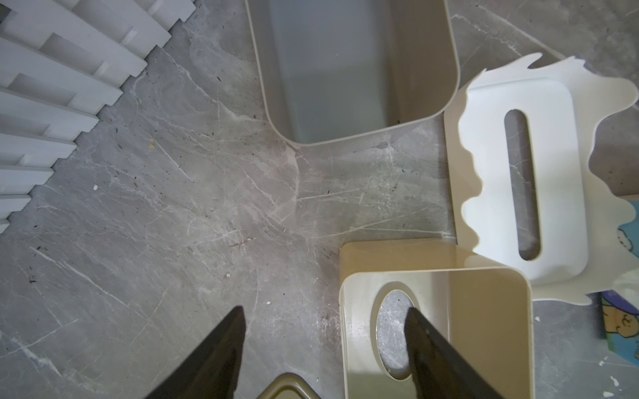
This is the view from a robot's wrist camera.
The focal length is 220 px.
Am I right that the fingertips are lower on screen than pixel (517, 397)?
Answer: No.
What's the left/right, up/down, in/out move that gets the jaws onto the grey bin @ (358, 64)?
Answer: 1.5 inches to the right, 3.8 inches up and 7.5 inches forward, relative to the hand.
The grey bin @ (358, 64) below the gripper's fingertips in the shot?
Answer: No.
